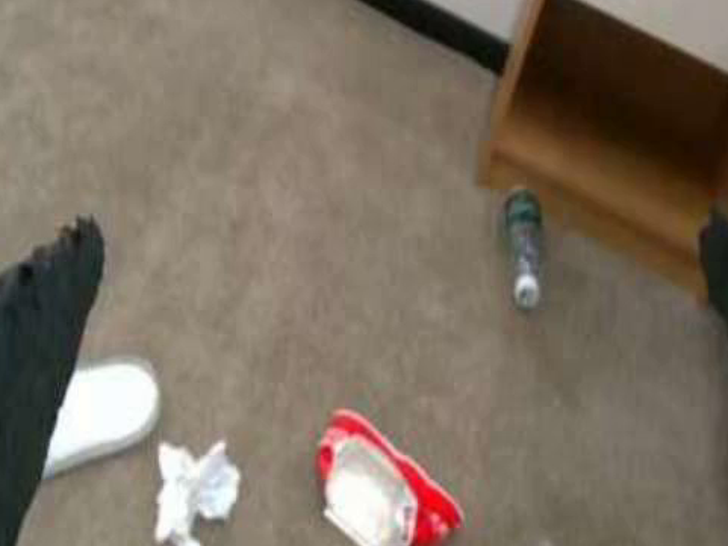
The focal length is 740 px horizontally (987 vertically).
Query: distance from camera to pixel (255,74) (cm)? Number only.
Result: 122.6
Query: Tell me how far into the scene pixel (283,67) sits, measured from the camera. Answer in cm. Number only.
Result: 126.2
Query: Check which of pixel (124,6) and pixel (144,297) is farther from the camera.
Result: pixel (124,6)
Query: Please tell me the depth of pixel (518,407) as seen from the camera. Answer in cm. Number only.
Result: 96.3
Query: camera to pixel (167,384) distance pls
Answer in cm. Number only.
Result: 83.4
